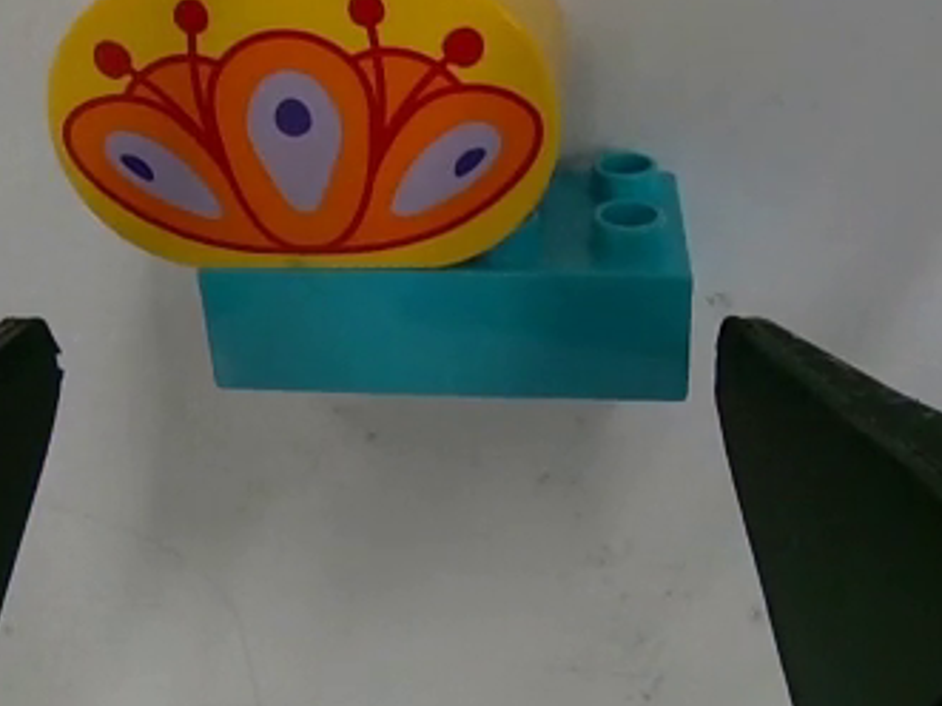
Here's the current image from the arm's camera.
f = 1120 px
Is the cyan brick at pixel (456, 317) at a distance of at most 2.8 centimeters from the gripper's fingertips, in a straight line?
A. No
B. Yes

B

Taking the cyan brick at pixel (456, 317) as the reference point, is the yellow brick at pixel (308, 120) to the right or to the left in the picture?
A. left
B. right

A

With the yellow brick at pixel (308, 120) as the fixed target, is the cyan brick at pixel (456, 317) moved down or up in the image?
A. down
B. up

B

